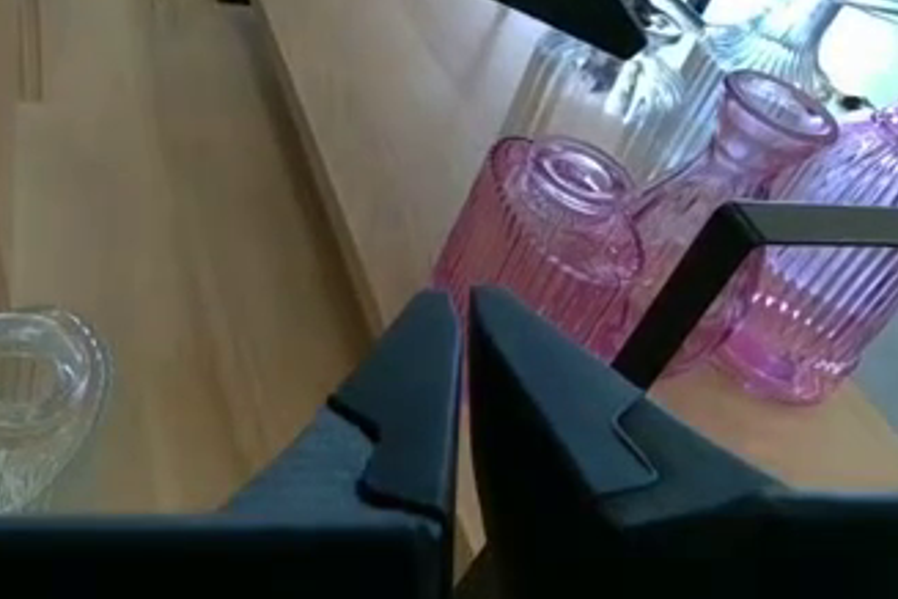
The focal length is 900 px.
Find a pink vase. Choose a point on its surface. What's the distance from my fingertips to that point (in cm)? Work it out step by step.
Where the fingertips would meet: pixel (463, 325), depth ≈ 10.9 cm
Pink vase: pixel (545, 243), depth ≈ 25.7 cm
Forward = object depth − fingertip depth = 25.7 − 10.9 = 14.8 cm
Right of the fingertips ≈ 3.8 cm
Down from the fingertips ≈ 0.2 cm
Straight-line distance = √(forward² + right² + down²) = √(14.8² + 3.8² + 0.2²) = 15.3 cm
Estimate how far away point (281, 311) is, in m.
0.36
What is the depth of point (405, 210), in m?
0.36
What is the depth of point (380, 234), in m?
0.34
